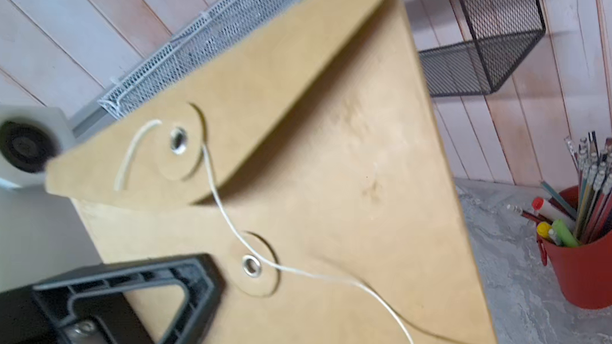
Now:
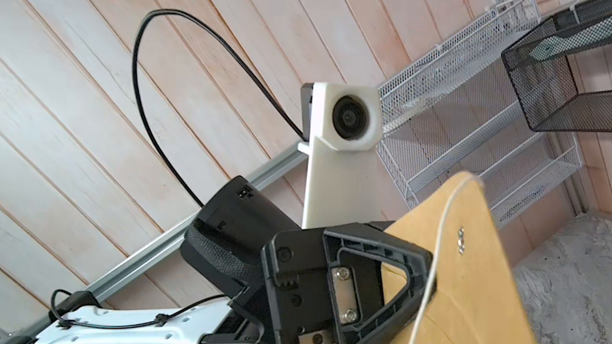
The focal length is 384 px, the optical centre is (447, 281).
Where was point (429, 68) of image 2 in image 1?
[192, 42]
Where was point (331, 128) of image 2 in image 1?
moved
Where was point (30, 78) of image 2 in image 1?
out of view
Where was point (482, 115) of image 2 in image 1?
hidden
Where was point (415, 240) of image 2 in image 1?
moved
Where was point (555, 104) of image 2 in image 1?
hidden
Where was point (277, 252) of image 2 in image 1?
moved
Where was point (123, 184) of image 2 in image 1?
out of view
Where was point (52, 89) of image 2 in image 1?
out of view
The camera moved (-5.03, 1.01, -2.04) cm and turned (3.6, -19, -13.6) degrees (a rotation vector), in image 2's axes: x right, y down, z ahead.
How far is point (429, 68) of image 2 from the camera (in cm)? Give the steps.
Match in image 1: (192, 42)
Lens distortion: small, but non-square pixels can throw off triangulation
Depth ~ 61.6 cm
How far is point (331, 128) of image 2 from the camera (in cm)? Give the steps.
Match in image 1: it moved, so can't triangulate
Depth ~ 20.0 cm
